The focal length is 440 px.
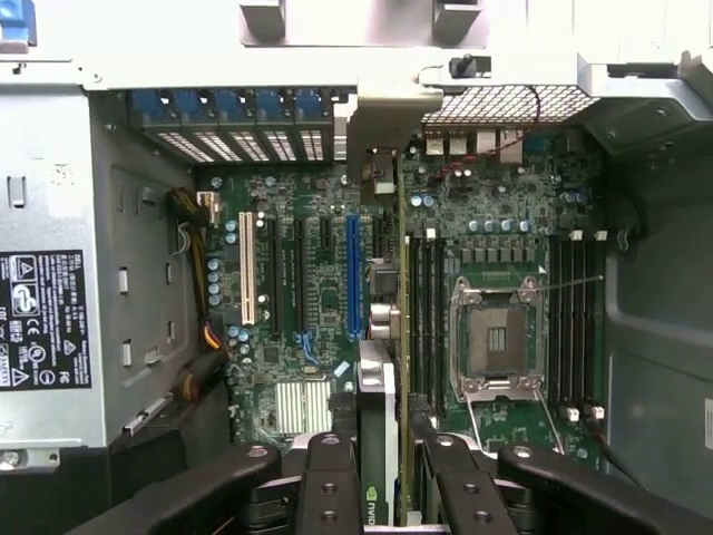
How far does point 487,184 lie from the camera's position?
1.149ft

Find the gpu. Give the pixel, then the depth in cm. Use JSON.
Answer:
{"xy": [379, 390], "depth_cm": 13.1}

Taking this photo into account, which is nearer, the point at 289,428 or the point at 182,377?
the point at 182,377

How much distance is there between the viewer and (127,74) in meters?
0.191

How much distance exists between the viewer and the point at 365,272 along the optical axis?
351mm

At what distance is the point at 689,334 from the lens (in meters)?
0.277

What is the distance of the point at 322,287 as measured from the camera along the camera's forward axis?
349mm

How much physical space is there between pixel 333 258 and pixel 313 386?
10.3 centimetres

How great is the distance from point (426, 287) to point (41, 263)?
25.1 cm

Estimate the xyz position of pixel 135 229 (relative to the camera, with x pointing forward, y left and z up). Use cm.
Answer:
(24.1, 12.2, 2.4)

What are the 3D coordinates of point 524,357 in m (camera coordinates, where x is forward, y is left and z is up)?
(0.357, -0.138, -0.069)

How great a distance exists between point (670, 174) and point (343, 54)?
0.774ft

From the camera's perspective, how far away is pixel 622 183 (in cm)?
33.5

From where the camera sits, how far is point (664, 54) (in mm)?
219

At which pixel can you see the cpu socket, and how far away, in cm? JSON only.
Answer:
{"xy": [492, 336], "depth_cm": 35.5}

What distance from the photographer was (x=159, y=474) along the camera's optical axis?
0.230 meters

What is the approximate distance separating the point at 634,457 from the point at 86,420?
36.6cm

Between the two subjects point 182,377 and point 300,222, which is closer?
point 182,377

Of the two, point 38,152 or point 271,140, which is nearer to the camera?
point 38,152
